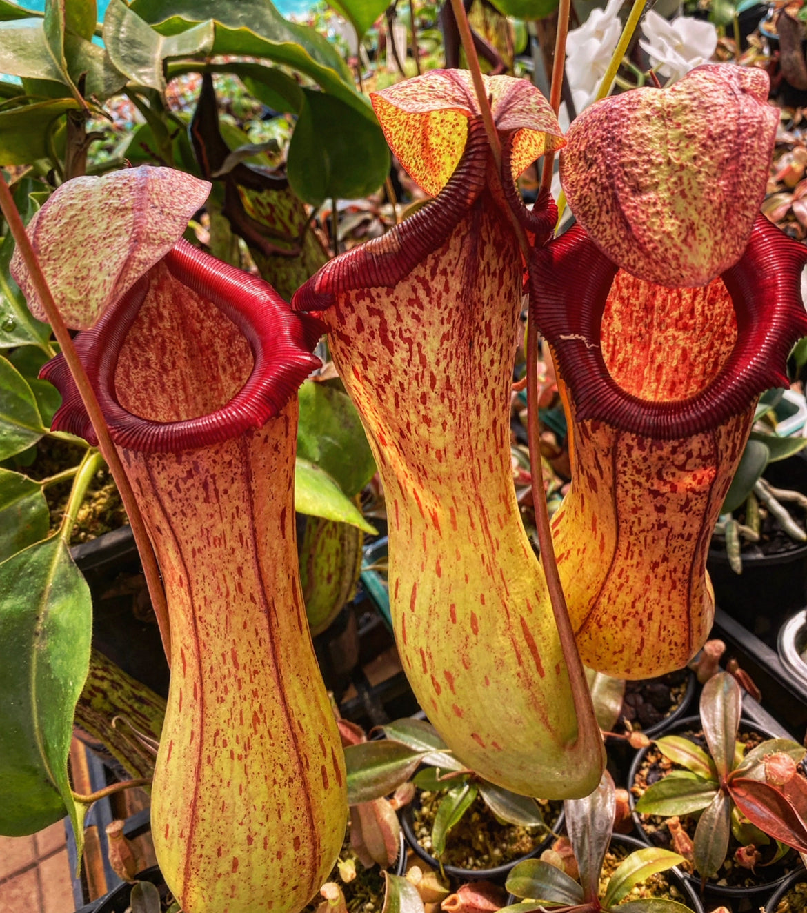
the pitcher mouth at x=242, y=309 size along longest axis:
2.9 in
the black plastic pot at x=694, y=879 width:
2.9 in
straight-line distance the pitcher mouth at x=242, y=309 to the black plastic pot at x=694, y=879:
11.8 in
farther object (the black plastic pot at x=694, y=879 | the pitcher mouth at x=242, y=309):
The black plastic pot
